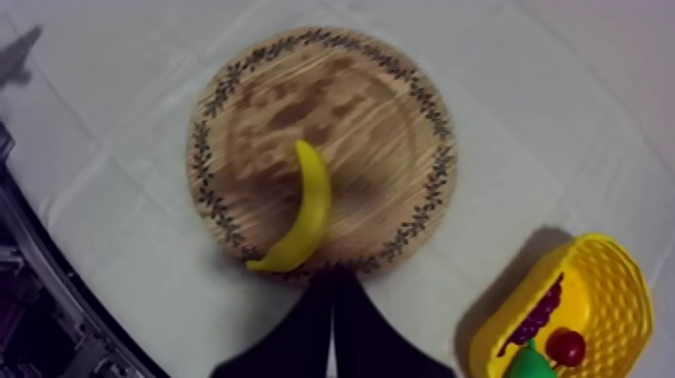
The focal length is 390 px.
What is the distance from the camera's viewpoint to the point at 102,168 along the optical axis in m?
0.40

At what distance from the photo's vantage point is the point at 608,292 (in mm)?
396

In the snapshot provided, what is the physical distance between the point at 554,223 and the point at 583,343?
6.12 inches

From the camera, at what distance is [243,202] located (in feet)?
1.33

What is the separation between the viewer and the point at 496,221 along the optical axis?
1.423ft

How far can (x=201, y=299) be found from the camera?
39.1 cm

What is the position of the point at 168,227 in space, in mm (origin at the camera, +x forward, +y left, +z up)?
(400, 200, -41)

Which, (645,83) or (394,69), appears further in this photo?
(645,83)

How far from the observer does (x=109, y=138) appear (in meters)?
0.41

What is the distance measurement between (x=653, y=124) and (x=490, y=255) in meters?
0.38

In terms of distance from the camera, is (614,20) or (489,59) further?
(614,20)

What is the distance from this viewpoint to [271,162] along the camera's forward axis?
1.380ft

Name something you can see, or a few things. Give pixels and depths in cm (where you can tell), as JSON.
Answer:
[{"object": "banana", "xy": [305, 205], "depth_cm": 38.0}, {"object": "green pear", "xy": [527, 362]}, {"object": "small red fruit", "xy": [566, 346], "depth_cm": 38.6}, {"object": "basket", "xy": [613, 271], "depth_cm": 37.2}]

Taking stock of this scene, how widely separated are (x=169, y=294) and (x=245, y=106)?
9.01 inches

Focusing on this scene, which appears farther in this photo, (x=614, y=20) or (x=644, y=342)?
(x=614, y=20)

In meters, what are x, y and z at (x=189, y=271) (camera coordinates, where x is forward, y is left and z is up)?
(0.394, 0.173, -0.088)

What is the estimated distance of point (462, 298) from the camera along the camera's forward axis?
1.364 ft

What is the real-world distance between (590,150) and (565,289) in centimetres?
19.3
